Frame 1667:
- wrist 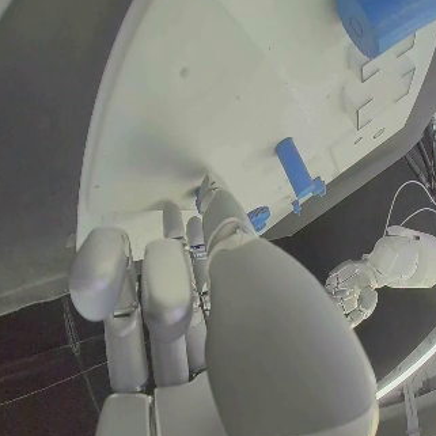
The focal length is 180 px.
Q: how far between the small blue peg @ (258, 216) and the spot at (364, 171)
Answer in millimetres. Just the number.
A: 384
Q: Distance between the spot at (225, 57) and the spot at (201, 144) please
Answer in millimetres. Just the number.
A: 49
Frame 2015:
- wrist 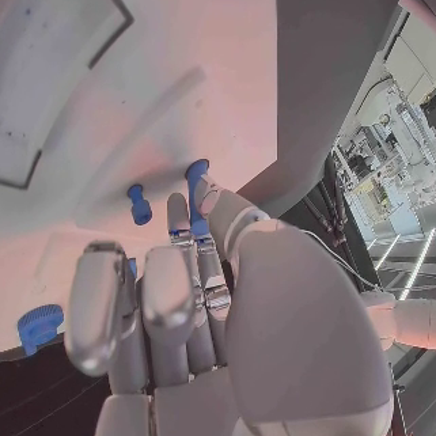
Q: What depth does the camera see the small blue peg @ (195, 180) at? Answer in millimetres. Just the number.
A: 133
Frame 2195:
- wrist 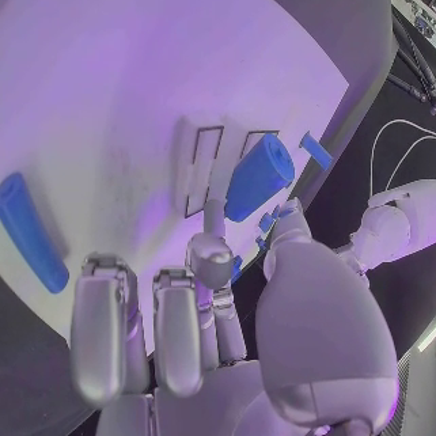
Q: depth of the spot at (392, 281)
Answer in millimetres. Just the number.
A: 632
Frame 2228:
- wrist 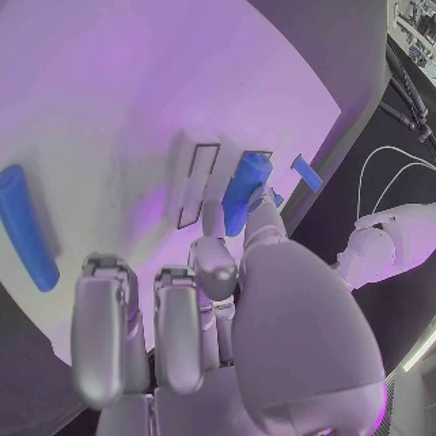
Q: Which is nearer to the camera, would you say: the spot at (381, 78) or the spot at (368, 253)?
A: spot at (368, 253)
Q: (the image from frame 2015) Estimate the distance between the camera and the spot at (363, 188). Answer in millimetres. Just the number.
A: 2536
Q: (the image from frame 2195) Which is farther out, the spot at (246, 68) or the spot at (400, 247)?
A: spot at (400, 247)
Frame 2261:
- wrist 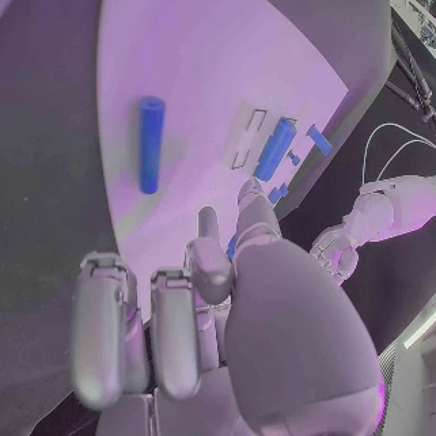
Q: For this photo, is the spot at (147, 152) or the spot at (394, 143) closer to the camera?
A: spot at (147, 152)
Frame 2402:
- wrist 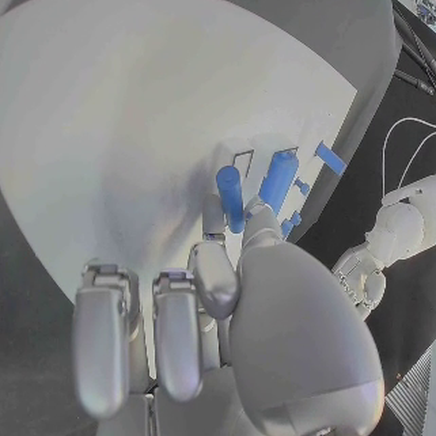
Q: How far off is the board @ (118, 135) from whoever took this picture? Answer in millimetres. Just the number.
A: 71
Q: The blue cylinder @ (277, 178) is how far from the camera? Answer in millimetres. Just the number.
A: 136
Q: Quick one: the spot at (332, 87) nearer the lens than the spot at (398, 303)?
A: yep
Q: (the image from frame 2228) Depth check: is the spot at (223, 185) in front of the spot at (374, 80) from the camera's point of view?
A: yep
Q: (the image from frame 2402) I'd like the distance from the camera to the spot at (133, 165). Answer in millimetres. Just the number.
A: 83
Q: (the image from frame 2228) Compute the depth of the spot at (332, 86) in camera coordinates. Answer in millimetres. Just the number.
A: 174
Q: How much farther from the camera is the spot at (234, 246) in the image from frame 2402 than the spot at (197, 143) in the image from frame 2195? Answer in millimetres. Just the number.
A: 117
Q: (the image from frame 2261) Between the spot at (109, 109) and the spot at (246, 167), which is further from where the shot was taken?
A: spot at (246, 167)
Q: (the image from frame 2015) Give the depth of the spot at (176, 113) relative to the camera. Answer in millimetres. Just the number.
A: 102
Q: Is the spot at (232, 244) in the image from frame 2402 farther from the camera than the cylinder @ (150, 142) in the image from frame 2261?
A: yep
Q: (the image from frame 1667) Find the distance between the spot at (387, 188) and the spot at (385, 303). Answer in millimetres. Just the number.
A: 562
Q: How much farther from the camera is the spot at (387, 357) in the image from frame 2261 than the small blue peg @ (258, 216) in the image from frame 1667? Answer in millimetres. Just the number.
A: 761
